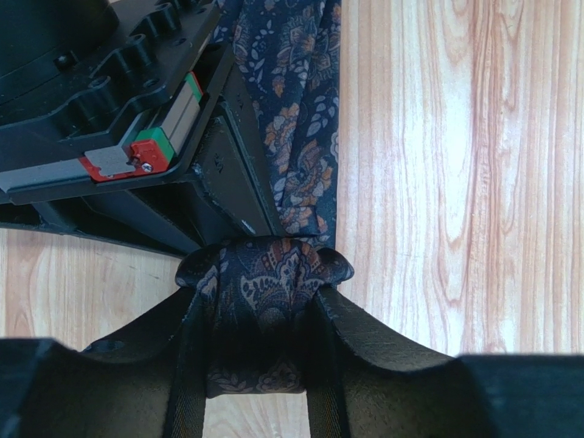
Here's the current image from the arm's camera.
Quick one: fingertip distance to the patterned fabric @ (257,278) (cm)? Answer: 2.8 centimetres
